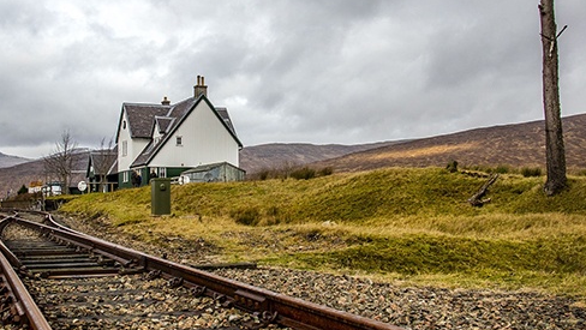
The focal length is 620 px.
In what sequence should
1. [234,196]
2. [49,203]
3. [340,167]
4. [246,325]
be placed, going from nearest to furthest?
[246,325]
[234,196]
[49,203]
[340,167]

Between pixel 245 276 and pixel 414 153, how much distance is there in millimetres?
58370

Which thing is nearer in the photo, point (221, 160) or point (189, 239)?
point (189, 239)

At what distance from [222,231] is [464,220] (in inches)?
202

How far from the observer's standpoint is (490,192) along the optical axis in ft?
51.2

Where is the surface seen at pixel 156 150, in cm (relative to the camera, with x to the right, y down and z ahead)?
(-958, -90, 4251)

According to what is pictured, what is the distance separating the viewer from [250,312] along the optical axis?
4.83 metres

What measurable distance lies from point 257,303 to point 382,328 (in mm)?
1495

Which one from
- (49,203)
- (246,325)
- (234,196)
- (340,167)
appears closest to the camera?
(246,325)

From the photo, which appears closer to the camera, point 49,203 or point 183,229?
point 183,229

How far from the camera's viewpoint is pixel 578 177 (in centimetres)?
1607

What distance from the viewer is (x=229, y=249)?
419 inches

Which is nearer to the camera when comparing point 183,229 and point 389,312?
point 389,312

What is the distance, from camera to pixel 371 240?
996cm

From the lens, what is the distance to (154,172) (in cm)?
4191

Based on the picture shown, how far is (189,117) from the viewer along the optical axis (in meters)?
41.6

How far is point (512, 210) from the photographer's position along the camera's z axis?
1410 centimetres

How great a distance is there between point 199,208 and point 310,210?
18.5 ft

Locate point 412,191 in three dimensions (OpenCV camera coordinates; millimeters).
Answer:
(2948, 718, 15884)

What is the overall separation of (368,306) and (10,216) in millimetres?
23465

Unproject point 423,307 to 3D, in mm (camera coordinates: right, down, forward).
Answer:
(1075, 1214, 5220)

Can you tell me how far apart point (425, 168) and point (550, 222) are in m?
6.39

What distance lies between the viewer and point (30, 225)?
1859cm
